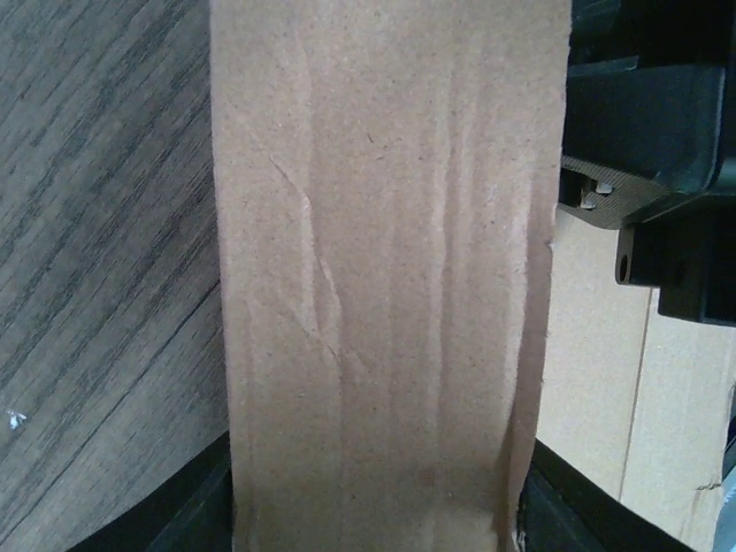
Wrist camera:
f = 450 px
Between the point at column 274, row 204 and the paper box at column 380, row 288, the distance is 2 centimeters.
Between the point at column 597, row 326 and the point at column 197, row 334, the distance is 16 centimeters.
Between the point at column 322, row 278 and the point at column 48, row 519, the distance is 16 centimeters.
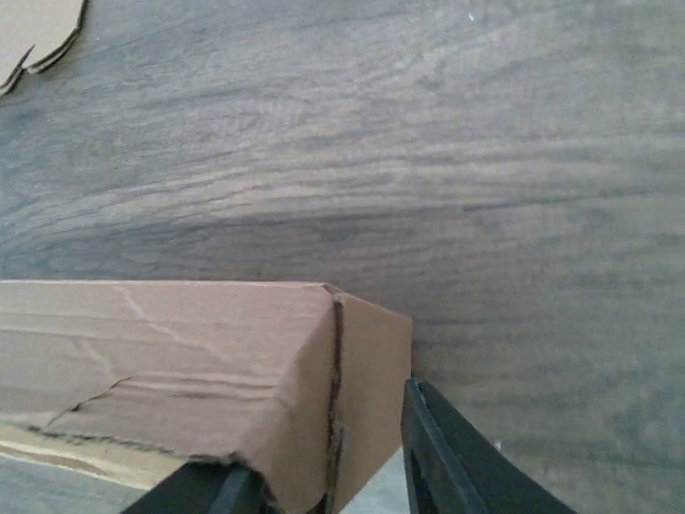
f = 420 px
Between the point at column 206, row 419 and the point at column 40, row 484, the distance is 23 centimeters.
Between the point at column 438, row 459 and the point at column 417, row 209, the distance is 15 centimeters.
Between the point at column 409, row 23 and the point at column 234, row 257, the distance is 17 centimeters.
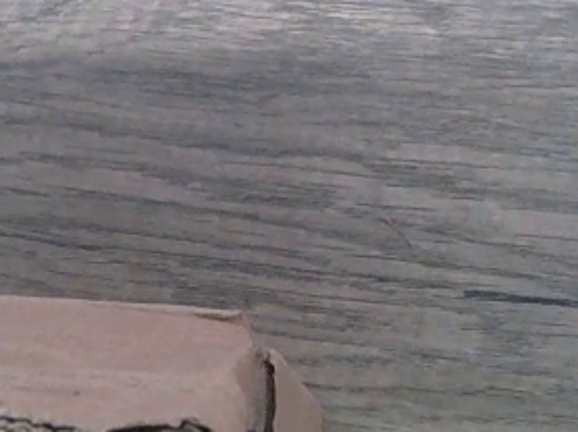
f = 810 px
Between the point at column 48, row 61 and the point at column 344, row 17, the distance is 9 centimeters.
Between the point at column 558, row 406 and the point at column 258, row 30, the distance is 12 centimeters.
Between the point at column 576, row 426 and the point at column 535, row 403, the distance is 1 centimeter.
